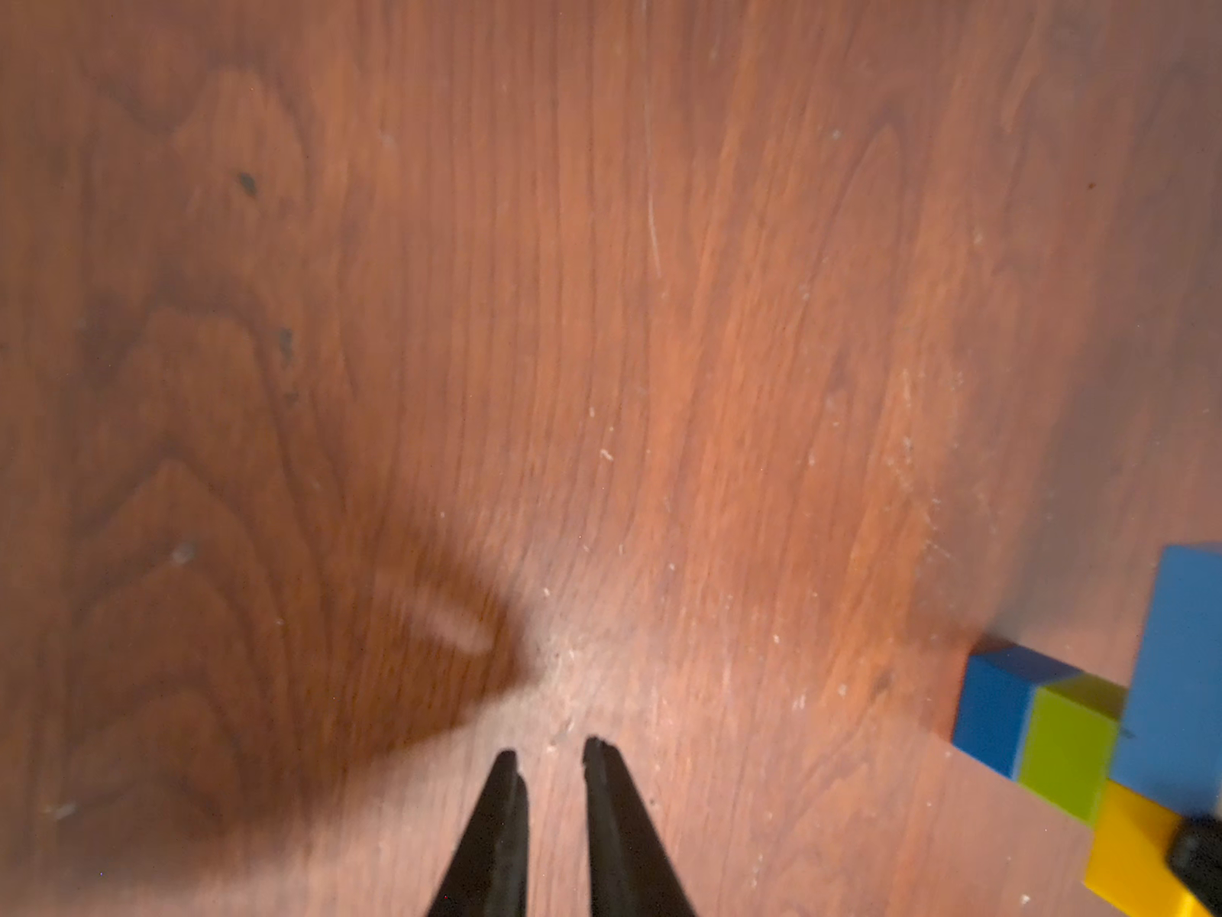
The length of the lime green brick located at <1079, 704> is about 4 centimeters.
